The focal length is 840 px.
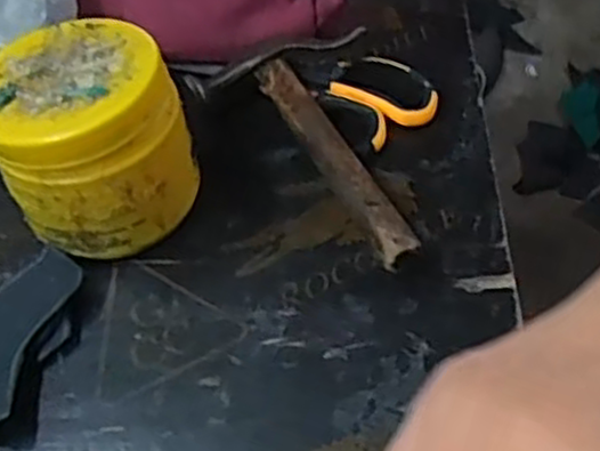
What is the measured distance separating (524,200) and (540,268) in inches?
5.68

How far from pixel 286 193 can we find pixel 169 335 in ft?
0.354

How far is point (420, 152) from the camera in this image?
1.621ft

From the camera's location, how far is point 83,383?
0.418 metres

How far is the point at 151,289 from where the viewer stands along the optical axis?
0.450 meters

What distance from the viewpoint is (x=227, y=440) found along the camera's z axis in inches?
15.32

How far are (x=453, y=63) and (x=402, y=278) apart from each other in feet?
0.587

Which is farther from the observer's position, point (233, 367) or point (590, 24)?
point (590, 24)

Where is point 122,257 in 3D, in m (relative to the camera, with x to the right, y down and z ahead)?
(-0.094, 0.017, 0.456)

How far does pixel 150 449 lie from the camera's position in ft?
1.281

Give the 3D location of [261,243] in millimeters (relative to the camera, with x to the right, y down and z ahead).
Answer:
(-21, 10, 463)

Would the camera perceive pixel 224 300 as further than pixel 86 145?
Yes

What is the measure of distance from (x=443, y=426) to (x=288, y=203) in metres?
0.294

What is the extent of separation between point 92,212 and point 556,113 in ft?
4.069

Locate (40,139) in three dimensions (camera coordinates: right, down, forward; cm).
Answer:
(-11.8, -3.9, 39.3)

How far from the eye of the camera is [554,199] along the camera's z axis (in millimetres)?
1412

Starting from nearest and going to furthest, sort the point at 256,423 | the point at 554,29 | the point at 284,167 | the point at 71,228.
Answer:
1. the point at 256,423
2. the point at 71,228
3. the point at 284,167
4. the point at 554,29

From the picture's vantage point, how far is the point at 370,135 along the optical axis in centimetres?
49.0

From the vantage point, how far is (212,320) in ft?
1.421

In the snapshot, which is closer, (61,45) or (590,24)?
(61,45)

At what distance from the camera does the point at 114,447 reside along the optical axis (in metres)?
0.394

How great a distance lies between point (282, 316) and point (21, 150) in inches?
5.80

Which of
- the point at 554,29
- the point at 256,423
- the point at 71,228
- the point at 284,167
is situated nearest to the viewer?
the point at 256,423
